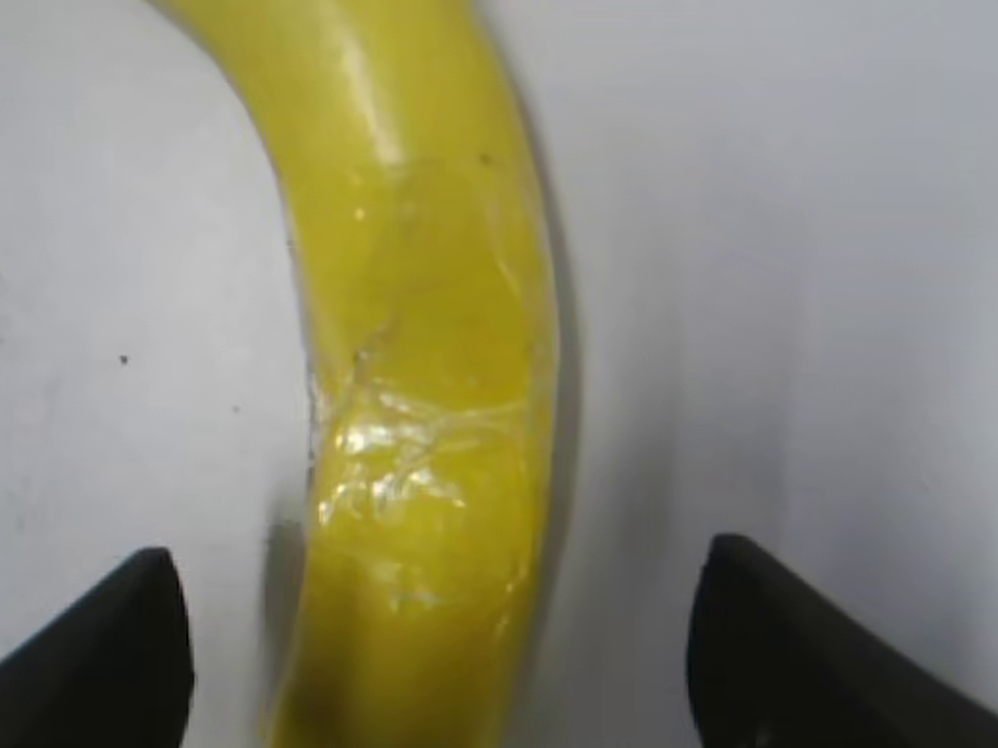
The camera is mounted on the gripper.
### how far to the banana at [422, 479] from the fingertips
The gap is 0.8 in.

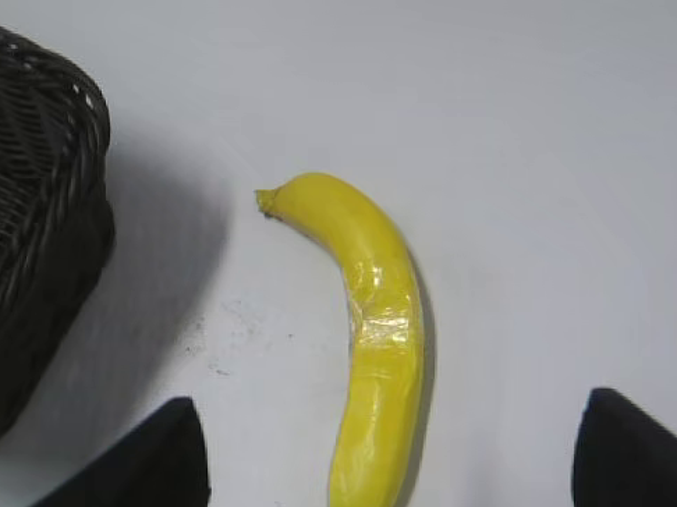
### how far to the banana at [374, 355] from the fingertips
The gap is 6.8 in.

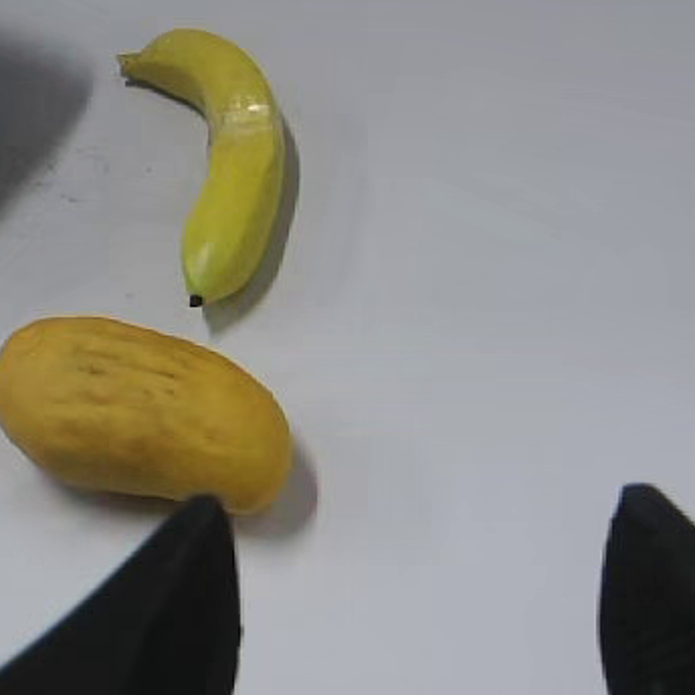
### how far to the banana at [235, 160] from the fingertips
The gap is 13.5 in.

